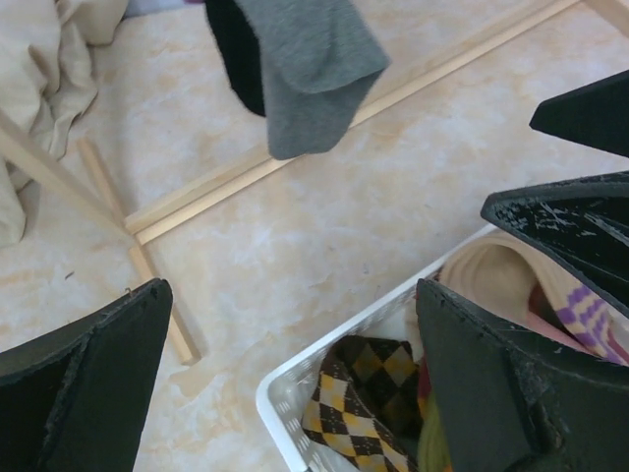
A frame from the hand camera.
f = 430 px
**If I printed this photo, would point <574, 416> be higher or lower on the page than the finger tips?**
Point <574, 416> is lower in the photo.

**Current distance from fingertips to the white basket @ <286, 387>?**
Around 198mm to the white basket @ <286, 387>.

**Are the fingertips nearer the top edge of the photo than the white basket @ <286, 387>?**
Yes.

